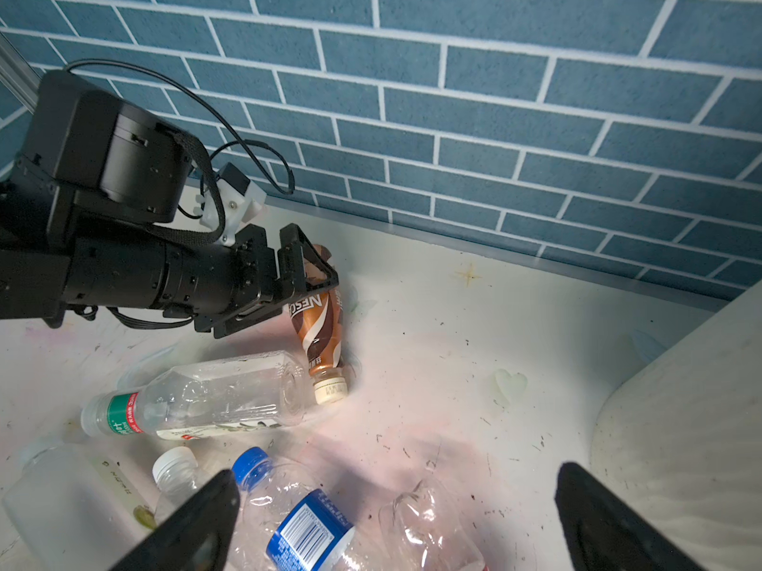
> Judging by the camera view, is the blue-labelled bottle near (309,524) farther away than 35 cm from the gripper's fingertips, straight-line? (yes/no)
No
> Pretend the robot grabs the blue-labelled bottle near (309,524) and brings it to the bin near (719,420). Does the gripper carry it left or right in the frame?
right
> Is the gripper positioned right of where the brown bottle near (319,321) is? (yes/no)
Yes
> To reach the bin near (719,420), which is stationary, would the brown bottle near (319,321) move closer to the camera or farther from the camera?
closer
